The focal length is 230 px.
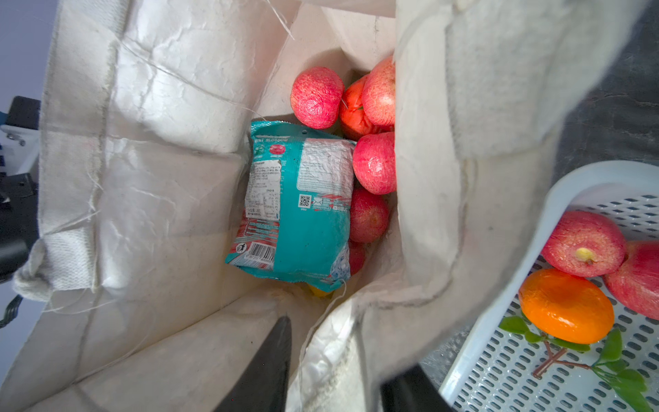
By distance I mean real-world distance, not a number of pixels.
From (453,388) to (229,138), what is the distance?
0.296m

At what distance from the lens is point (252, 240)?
0.240 meters

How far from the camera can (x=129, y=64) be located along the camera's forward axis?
142mm

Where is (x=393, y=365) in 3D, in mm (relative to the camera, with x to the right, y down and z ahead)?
(17, 44, 65)

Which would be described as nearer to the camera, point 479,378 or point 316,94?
point 316,94

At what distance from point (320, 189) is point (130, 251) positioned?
15.8cm

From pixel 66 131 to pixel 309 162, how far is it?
165mm

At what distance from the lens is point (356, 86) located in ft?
0.802

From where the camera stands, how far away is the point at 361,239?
253 millimetres

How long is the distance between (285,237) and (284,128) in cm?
11.2

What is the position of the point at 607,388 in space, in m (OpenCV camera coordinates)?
(0.278, 0.180, 0.234)

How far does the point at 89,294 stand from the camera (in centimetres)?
16.0

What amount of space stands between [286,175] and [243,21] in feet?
0.399

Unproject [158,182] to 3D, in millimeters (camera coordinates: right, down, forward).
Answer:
(-139, -12, 185)

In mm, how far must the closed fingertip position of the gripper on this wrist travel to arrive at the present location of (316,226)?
134

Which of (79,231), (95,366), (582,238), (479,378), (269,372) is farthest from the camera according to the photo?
(479,378)

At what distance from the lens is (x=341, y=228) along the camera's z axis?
226mm

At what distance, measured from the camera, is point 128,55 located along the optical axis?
140mm

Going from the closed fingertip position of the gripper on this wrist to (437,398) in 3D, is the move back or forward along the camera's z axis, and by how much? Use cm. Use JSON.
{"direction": "back", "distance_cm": 3.7}

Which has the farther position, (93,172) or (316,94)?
(316,94)

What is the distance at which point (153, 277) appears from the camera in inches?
7.69

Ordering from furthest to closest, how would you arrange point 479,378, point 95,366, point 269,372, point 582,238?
point 479,378 > point 582,238 > point 95,366 > point 269,372

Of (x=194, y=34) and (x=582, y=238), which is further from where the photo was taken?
(x=582, y=238)

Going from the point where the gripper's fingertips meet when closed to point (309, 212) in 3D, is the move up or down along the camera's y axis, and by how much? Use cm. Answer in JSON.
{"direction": "up", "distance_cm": 3.8}

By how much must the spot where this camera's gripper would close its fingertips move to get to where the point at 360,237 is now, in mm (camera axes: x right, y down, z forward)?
(33, -12, 156)

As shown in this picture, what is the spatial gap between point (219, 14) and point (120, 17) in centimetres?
5.6

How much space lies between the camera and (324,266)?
22.3cm
